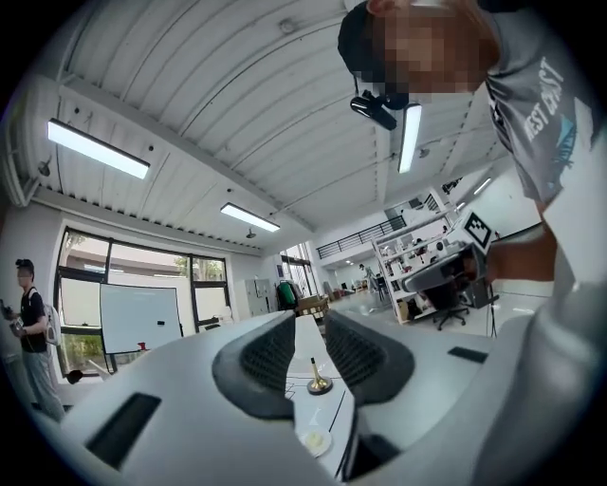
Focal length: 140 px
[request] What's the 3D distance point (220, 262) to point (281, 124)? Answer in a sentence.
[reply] The Euclidean distance from point (220, 262) to point (281, 124) measures 11.4 feet.
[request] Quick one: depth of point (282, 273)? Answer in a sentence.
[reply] Measured from the camera, point (282, 273) is 17.1 feet away.
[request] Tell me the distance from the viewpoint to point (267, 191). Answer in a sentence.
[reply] Point (267, 191) has a depth from the camera of 7.2 feet.
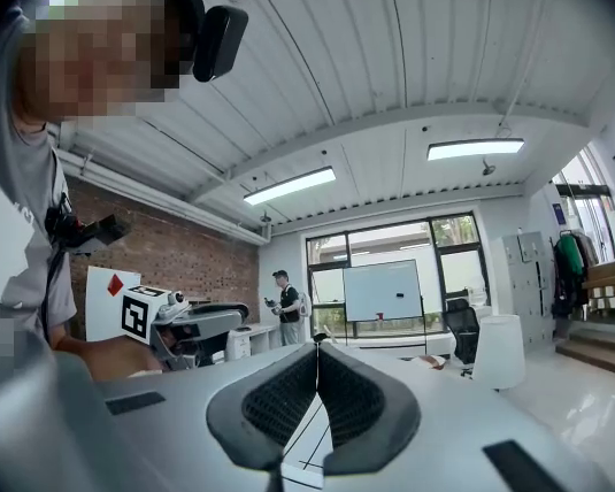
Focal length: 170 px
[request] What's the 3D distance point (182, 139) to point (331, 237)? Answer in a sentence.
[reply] The Euclidean distance from point (182, 139) to point (331, 237) measures 10.1 feet.
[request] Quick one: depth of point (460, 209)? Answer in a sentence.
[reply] Measured from the camera, point (460, 209) is 8.6 feet away.
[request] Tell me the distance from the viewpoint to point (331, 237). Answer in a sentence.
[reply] Point (331, 237) has a depth from the camera of 12.3 feet.
